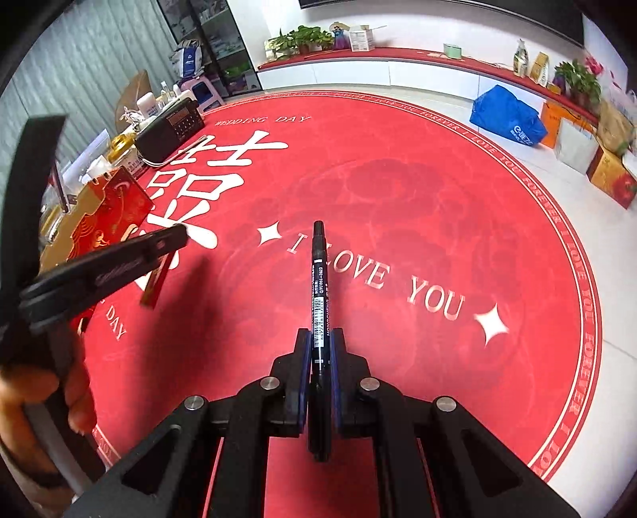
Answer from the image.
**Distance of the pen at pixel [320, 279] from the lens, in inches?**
5.4 inches

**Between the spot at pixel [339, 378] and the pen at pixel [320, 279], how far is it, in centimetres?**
6.6 centimetres

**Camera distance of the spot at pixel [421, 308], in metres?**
0.153 metres

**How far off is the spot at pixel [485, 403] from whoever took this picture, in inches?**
4.4 inches

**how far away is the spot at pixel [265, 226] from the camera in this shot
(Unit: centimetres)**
22.1 centimetres

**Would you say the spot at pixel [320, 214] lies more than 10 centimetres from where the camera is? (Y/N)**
Y

